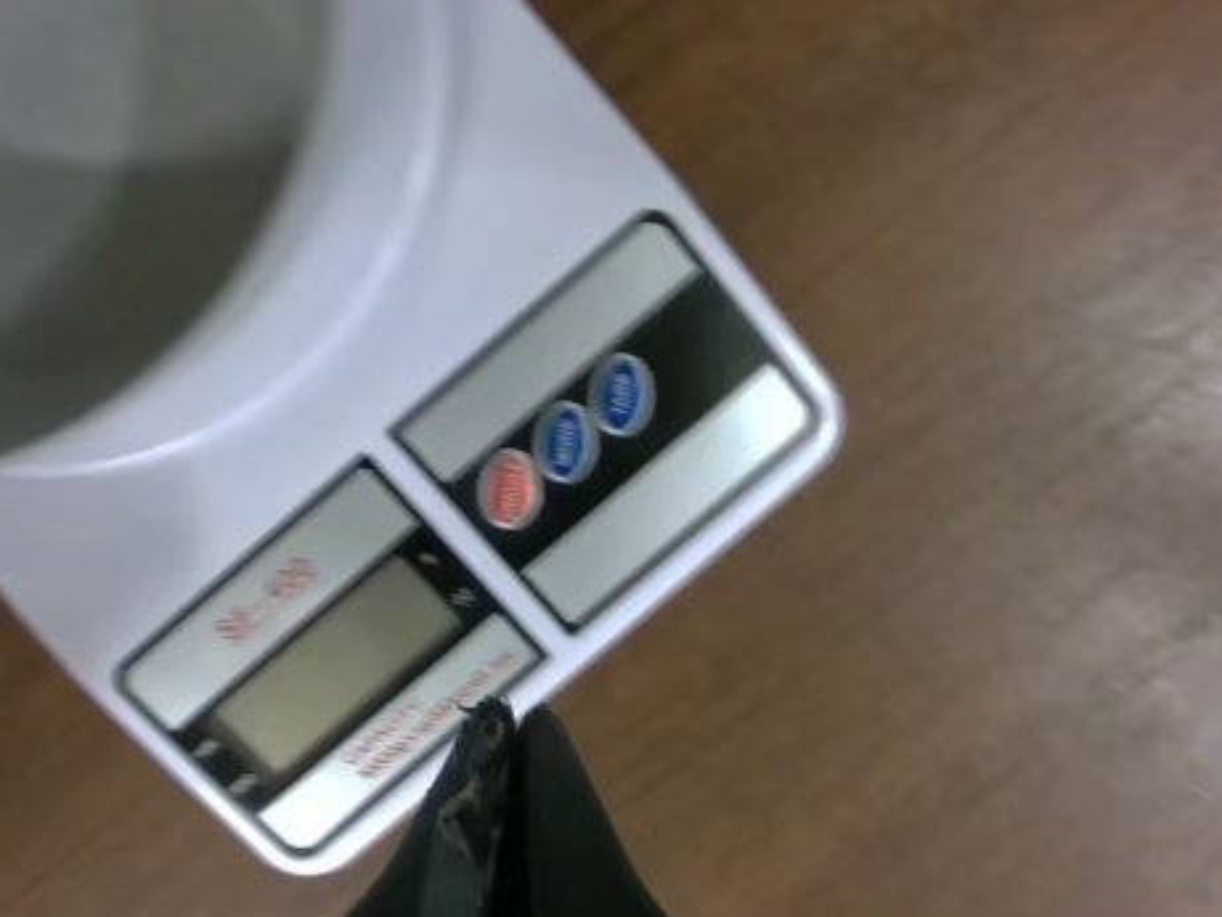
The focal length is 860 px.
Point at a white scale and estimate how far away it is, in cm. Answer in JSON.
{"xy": [375, 557], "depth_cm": 17.1}
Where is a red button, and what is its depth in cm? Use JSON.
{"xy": [510, 481], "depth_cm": 17.1}
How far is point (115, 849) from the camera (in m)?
0.19
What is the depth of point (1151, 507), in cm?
19.0
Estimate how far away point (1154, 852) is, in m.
0.19
